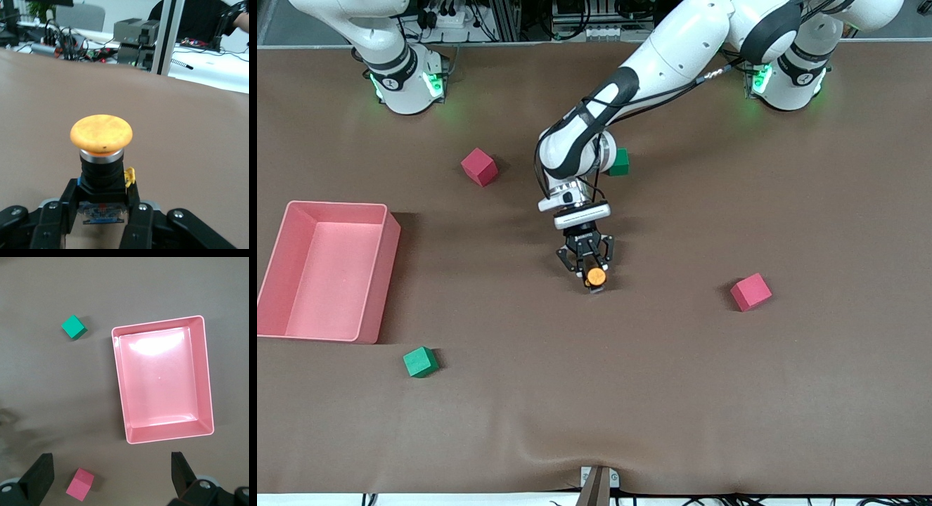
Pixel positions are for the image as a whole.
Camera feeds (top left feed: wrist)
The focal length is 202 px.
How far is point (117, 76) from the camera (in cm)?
47.8
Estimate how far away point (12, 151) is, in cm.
23.7
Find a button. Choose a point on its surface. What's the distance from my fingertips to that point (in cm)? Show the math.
Where the fingertips would meet: pixel (102, 202), depth ~ 16.4 cm
Button: pixel (102, 135), depth ~ 11.7 cm
Forward = object depth - fingertip depth = 11.7 - 16.4 = -4.7 cm
Right of the fingertips ~ 0.3 cm
Down from the fingertips ~ -5.7 cm
Distance = sqrt(forward**2 + right**2 + down**2) = sqrt((-4.7)**2 + 0.3**2 + (-5.7)**2) = 7.4 cm
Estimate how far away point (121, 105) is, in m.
0.359
